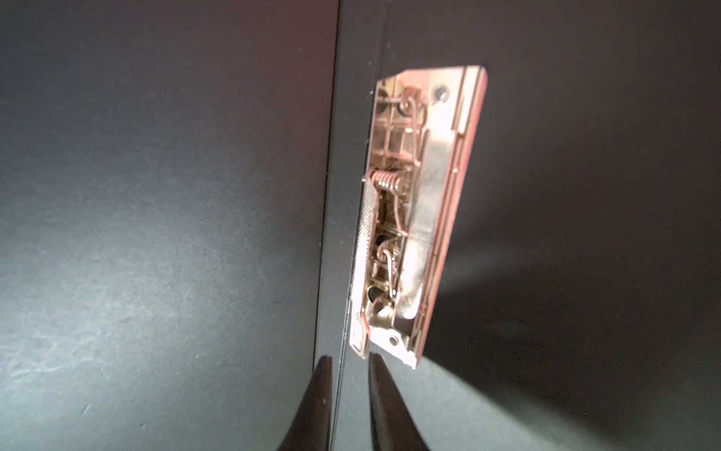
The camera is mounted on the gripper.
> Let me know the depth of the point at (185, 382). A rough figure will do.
Approximately 11 centimeters
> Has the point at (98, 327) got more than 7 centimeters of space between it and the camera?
Yes
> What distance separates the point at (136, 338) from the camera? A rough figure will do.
Approximately 10 centimeters
